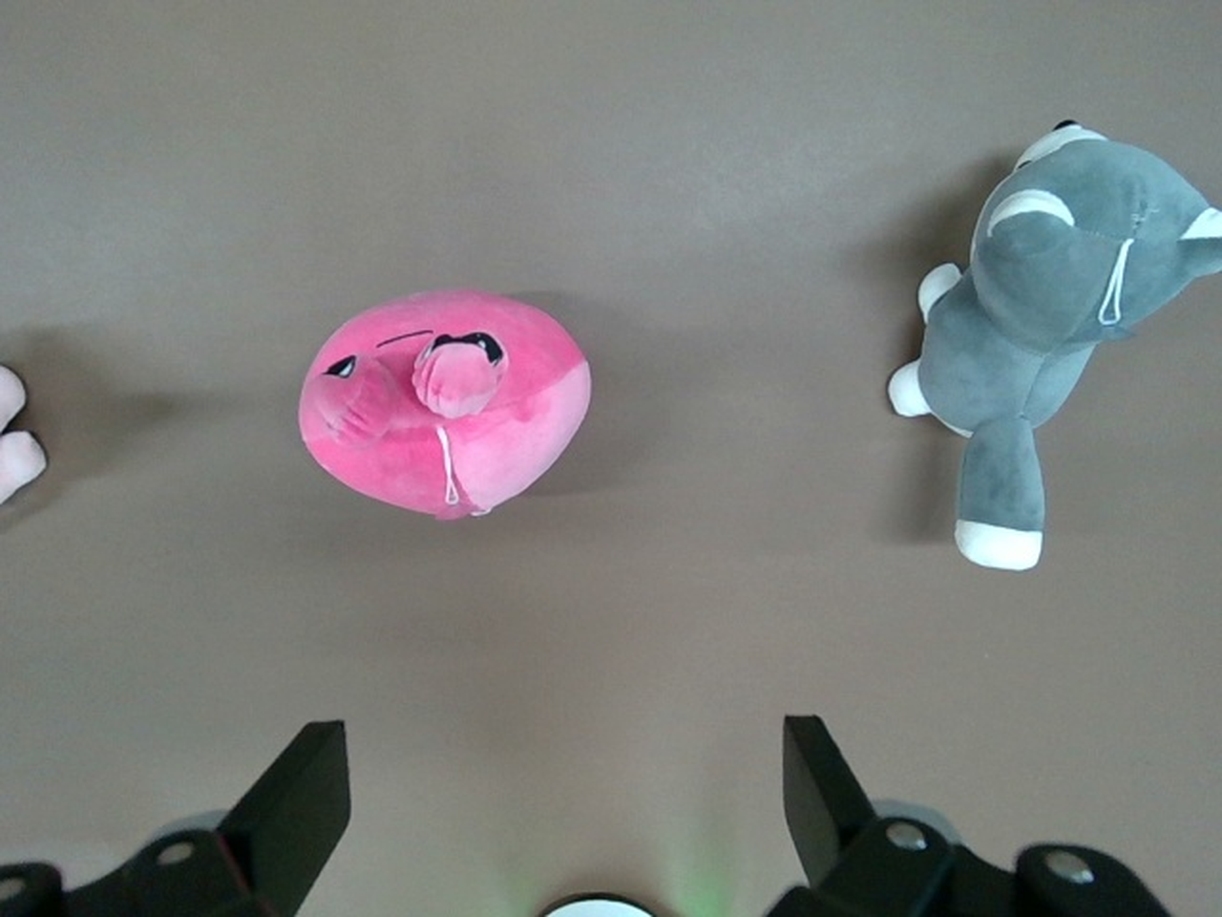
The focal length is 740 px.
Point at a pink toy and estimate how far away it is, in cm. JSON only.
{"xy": [445, 405], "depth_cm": 37.8}
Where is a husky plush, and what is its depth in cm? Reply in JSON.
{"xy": [1039, 316], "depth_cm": 42.1}
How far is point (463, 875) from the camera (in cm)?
68.3
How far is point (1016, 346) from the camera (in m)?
0.45
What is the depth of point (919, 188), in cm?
52.1
